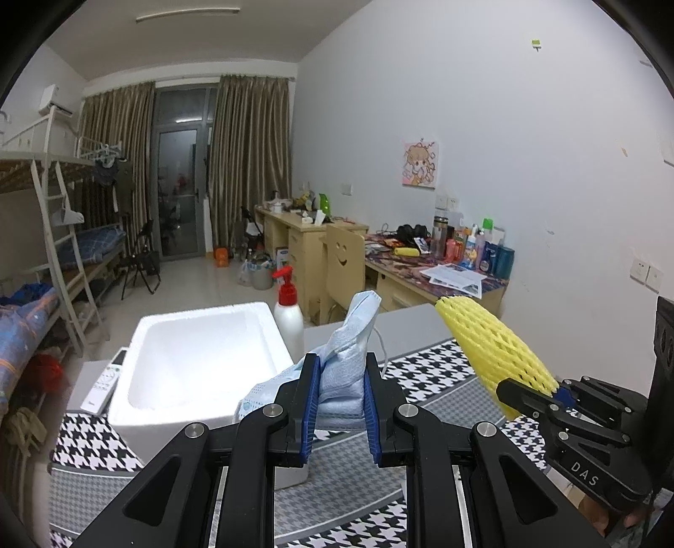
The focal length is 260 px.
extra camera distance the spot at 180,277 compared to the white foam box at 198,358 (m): 2.44
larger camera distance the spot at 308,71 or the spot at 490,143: spot at 308,71
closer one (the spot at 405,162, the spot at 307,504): spot at 307,504
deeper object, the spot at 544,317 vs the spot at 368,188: spot at 368,188
